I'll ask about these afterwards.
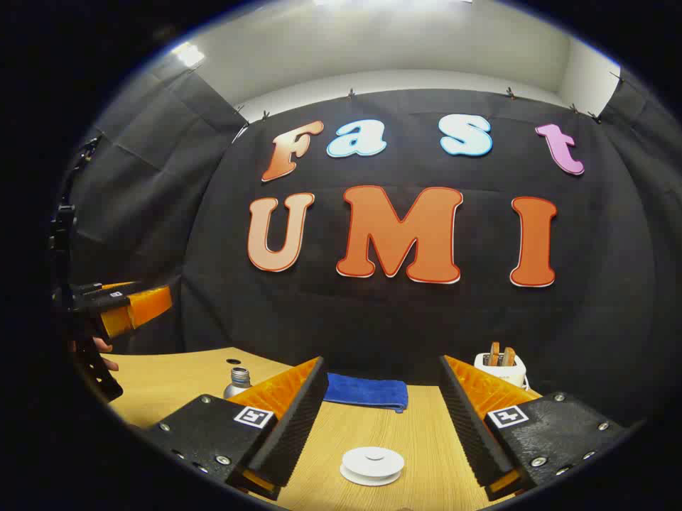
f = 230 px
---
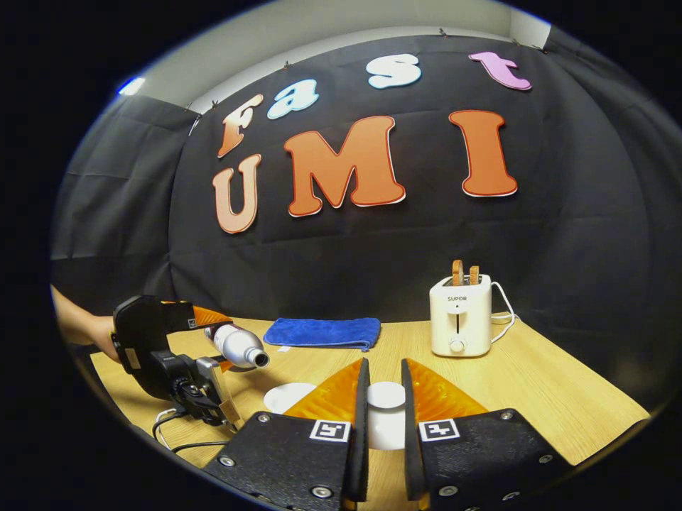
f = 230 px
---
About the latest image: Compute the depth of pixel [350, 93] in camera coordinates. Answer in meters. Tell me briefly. 0.568 metres, roughly.
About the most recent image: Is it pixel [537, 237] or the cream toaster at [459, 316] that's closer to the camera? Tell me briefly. The cream toaster at [459, 316].
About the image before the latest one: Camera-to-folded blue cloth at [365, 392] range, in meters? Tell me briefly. About 0.511 metres from the camera.
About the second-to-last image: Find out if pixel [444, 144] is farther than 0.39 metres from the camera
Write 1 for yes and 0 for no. 1
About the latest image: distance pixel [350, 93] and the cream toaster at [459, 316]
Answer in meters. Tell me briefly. They're about 0.794 metres apart.
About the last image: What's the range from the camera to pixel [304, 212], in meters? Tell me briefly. 0.670 metres from the camera.
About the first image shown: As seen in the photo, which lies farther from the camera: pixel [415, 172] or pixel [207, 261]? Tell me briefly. Farther: pixel [207, 261]
